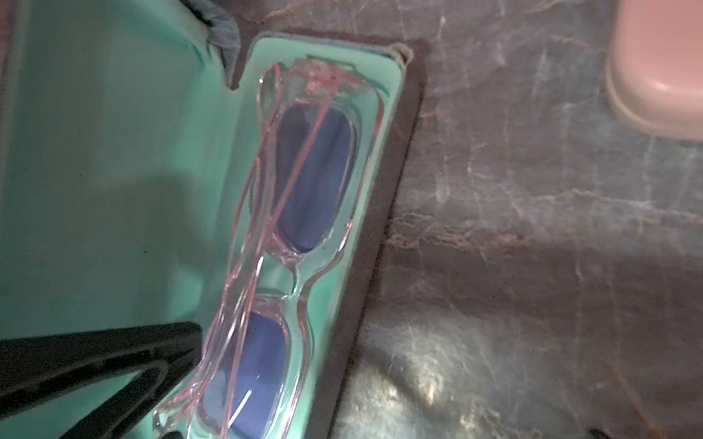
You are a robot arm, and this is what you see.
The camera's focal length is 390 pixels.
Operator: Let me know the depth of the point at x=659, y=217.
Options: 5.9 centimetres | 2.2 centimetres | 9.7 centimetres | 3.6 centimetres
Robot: 9.7 centimetres
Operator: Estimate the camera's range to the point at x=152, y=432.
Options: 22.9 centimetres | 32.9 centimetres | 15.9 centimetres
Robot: 15.9 centimetres
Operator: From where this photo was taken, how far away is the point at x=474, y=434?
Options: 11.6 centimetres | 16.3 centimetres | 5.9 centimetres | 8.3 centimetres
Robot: 11.6 centimetres
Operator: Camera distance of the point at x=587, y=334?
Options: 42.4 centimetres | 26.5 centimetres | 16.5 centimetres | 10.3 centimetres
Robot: 10.3 centimetres
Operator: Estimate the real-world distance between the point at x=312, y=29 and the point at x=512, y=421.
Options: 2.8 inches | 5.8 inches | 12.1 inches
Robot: 5.8 inches
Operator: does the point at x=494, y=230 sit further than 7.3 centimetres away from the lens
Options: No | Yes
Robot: Yes
